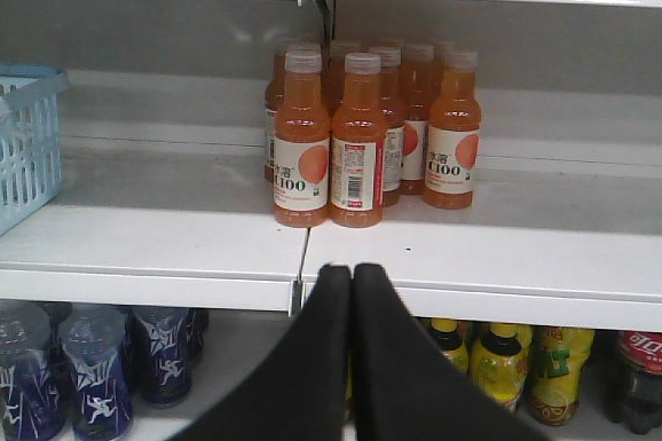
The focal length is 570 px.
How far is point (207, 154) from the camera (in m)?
0.86
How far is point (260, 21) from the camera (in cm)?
80.4
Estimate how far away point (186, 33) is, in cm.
81.3
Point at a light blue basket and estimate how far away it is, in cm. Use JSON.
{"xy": [22, 121], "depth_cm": 60.0}
